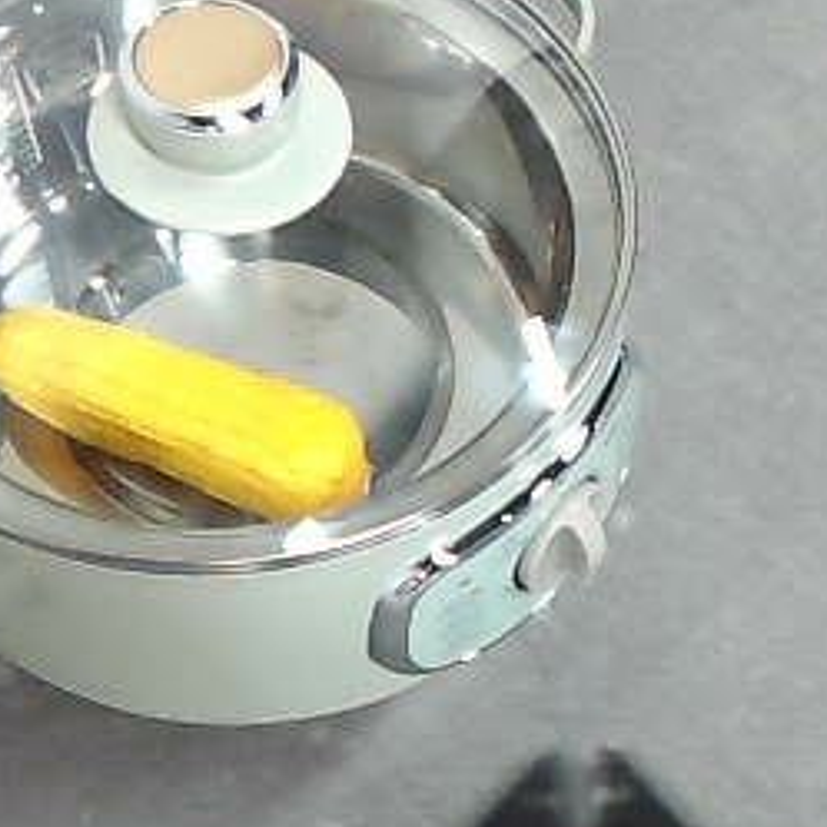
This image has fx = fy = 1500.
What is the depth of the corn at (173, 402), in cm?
45.2
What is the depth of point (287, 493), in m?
0.422
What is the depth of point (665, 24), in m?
0.669
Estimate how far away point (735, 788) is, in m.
0.514
